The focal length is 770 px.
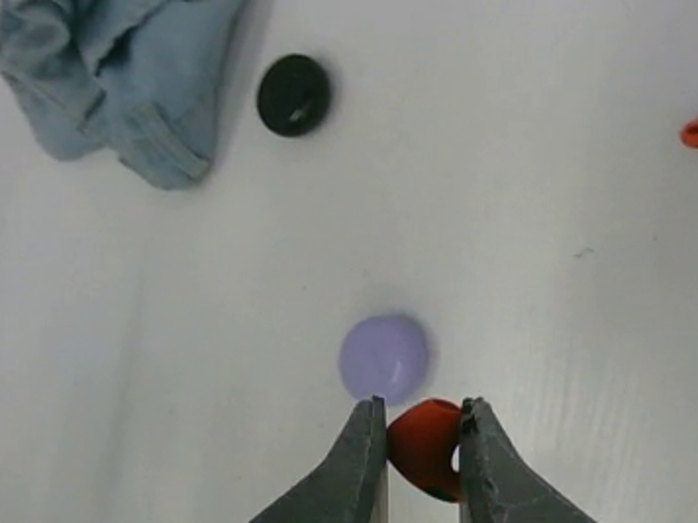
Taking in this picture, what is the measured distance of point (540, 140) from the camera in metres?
0.387

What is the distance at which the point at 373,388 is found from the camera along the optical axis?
0.398 metres

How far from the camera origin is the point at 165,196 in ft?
1.740

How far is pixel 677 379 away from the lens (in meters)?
0.330

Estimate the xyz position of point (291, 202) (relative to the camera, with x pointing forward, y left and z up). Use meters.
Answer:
(0.470, 0.033, 0.034)

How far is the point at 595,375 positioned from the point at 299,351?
17.5cm

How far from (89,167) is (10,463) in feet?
0.734

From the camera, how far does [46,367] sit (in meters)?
0.571

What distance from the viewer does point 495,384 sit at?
379 millimetres

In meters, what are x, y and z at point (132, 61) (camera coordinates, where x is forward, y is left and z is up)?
(0.484, 0.127, 0.118)

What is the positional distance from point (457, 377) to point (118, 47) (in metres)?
0.291

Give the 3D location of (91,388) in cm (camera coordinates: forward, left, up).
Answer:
(54.2, 17.6, -8.9)

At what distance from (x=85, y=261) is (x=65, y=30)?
0.153 m

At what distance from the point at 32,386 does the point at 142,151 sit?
0.210m

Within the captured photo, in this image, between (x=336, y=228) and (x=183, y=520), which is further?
(x=183, y=520)

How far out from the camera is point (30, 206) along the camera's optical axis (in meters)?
0.609

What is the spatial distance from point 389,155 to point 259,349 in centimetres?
13.9

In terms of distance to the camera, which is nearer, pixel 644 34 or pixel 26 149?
pixel 644 34

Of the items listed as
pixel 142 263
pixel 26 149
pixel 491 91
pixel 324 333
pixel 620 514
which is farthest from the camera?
pixel 26 149

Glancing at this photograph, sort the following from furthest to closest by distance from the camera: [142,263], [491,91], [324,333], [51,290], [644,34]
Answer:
[51,290], [142,263], [324,333], [491,91], [644,34]

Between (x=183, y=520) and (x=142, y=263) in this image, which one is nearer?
(x=183, y=520)

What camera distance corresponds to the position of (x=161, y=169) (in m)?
0.496

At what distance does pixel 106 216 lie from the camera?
0.560m
